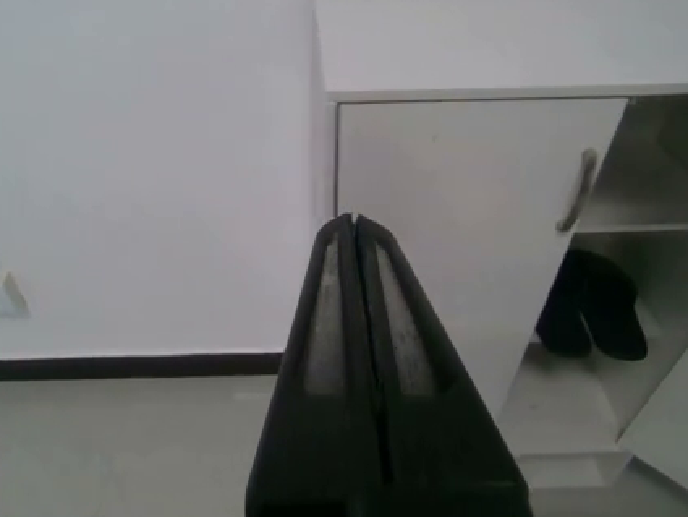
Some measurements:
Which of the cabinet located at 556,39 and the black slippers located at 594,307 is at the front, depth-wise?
cabinet
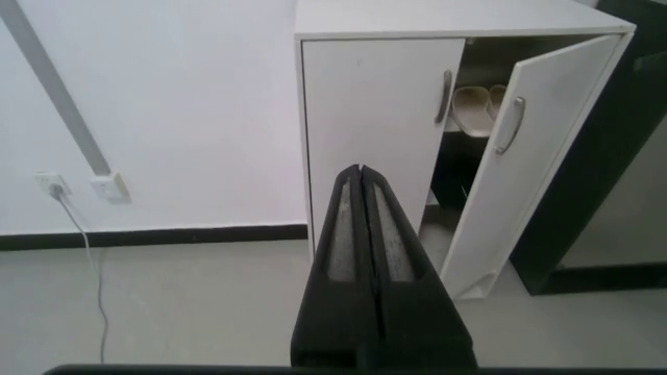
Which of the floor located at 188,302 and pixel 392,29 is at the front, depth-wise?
pixel 392,29
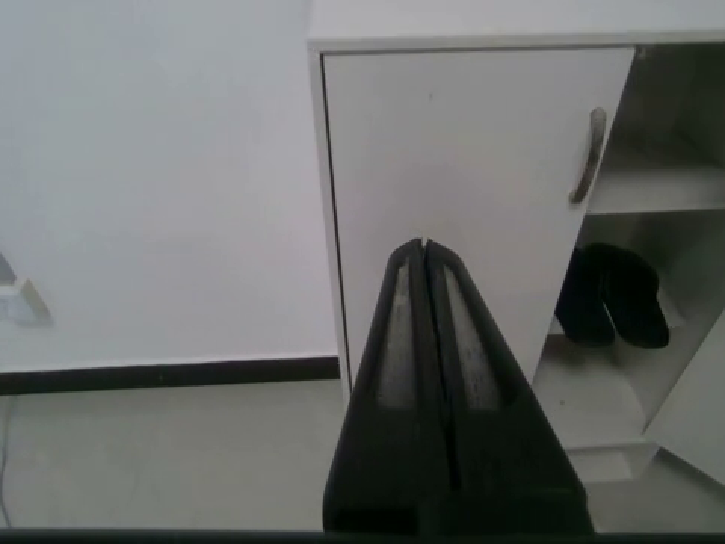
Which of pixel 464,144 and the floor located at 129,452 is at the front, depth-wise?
pixel 464,144
